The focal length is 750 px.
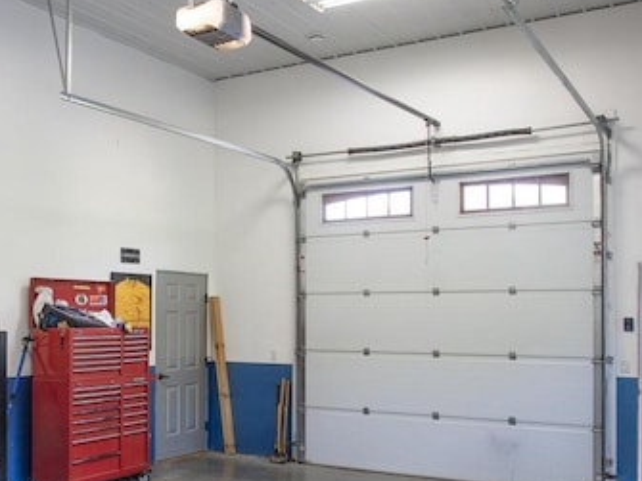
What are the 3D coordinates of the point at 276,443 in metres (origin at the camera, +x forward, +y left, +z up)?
(8.03, 0.48, -2.24)

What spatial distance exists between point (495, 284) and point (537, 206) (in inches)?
31.8

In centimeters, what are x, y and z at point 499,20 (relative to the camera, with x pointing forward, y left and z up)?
(740, -162, 201)

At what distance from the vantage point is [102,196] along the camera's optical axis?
7230 millimetres

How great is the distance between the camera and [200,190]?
862 centimetres

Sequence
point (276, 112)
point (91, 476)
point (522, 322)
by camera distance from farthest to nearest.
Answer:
point (276, 112) → point (522, 322) → point (91, 476)

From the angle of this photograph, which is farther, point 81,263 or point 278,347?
point 278,347

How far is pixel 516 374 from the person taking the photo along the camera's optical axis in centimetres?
711

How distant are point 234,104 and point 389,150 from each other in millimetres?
2088

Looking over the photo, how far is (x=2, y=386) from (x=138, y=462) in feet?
6.84

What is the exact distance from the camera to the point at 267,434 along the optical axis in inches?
322

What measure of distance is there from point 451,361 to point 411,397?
0.55 m

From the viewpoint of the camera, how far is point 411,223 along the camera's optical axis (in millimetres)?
7709

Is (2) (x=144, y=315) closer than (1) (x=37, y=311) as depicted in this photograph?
No

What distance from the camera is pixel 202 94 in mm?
8793

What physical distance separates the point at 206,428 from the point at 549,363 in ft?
12.6

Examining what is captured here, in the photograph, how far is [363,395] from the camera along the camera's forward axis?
7.72 meters

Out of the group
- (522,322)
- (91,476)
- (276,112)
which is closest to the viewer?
(91,476)

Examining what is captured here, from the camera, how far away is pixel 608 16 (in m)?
7.15

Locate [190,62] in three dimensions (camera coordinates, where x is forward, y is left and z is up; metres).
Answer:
(8.36, 1.45, 1.94)

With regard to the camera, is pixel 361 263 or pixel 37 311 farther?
pixel 361 263

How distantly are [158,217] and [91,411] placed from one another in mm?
2500

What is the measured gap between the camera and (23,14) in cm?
651
